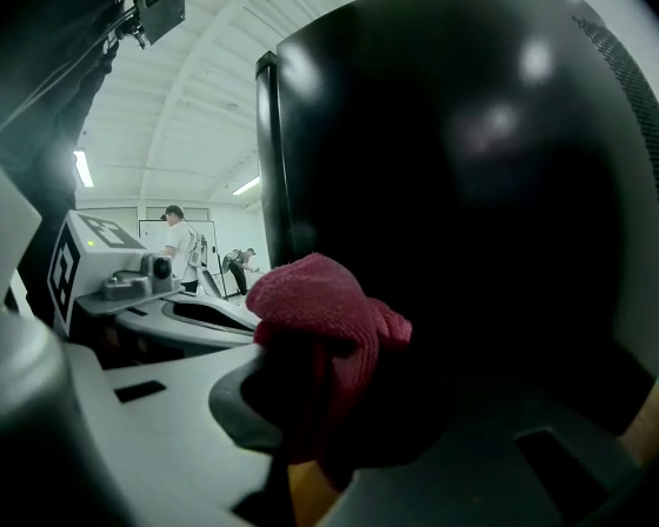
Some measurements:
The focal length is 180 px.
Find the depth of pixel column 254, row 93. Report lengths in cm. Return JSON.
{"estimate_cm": 153.8}
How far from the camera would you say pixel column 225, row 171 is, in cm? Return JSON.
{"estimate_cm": 337.2}
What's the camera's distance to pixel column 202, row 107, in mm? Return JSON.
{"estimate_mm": 1498}
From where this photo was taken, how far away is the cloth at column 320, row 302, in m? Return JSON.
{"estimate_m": 0.084}
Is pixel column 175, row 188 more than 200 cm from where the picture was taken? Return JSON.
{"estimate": true}
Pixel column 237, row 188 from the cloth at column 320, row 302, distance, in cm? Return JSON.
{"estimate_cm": 492.3}
